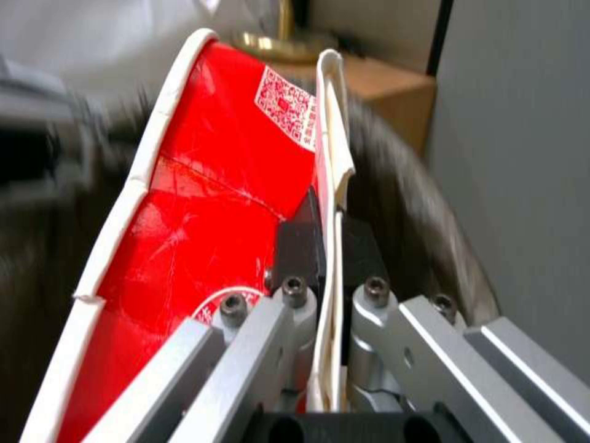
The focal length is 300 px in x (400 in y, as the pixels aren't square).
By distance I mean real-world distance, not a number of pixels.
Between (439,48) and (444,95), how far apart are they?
60 mm

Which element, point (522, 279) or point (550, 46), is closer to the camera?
point (550, 46)

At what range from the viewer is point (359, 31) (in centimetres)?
63.5

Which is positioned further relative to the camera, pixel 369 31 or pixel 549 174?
pixel 369 31

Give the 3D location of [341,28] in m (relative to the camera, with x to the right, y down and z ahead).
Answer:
(0.103, -0.324, 0.669)

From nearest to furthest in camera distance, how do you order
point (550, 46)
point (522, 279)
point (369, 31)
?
1. point (550, 46)
2. point (522, 279)
3. point (369, 31)

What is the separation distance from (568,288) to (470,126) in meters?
0.232

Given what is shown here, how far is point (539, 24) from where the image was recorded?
0.407 m

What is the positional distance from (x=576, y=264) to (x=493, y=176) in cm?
14.3

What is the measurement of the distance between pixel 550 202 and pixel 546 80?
0.430ft

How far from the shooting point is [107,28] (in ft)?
1.710

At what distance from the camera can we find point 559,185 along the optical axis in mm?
426

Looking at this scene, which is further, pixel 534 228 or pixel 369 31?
pixel 369 31

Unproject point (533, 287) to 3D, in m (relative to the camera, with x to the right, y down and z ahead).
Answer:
(0.383, 0.078, 0.480)

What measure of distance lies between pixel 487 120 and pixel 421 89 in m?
0.111

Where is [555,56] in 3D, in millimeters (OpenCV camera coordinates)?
(350, -166, 401)

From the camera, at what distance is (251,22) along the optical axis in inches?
25.69

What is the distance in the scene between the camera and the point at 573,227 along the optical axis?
0.424 metres

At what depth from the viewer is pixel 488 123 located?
481 millimetres

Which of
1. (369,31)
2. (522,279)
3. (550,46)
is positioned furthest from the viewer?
(369,31)

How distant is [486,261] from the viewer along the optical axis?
20.91 inches

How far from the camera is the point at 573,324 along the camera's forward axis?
0.448 meters

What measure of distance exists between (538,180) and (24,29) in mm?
794
